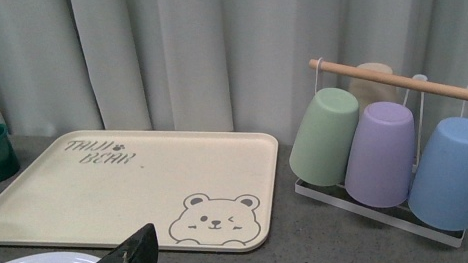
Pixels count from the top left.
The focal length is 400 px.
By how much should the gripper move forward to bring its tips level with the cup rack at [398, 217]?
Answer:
0.32 m
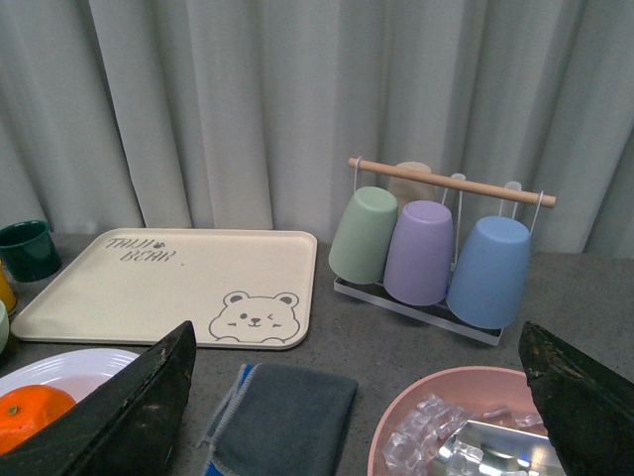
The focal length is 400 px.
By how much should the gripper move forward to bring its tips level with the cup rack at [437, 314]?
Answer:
0.31 m
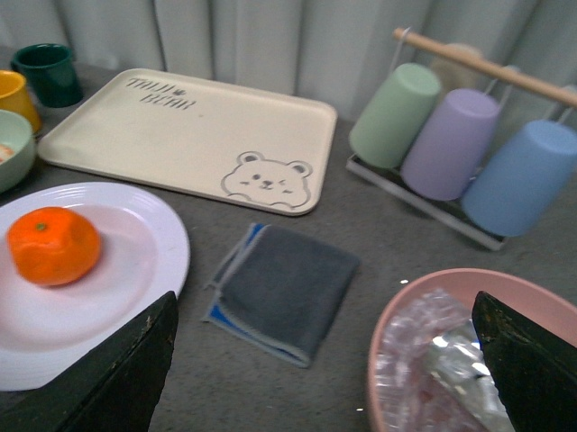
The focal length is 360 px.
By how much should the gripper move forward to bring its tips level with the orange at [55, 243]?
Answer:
0.19 m
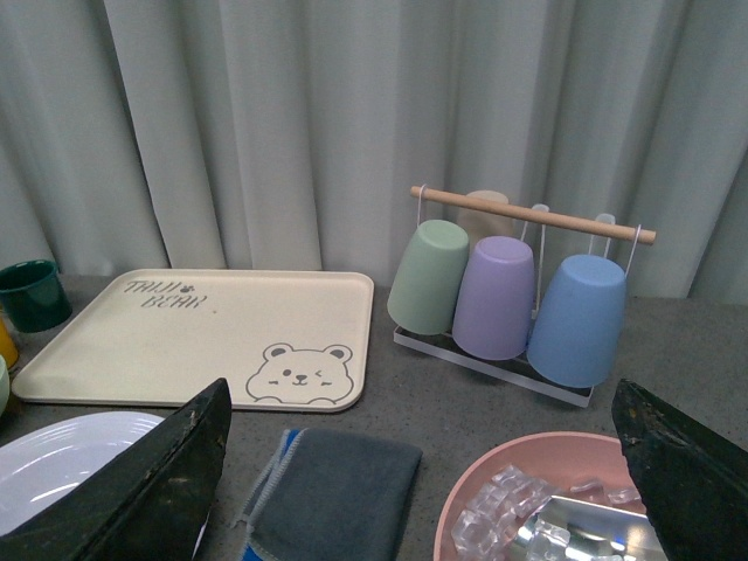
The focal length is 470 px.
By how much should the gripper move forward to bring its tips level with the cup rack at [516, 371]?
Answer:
0.31 m
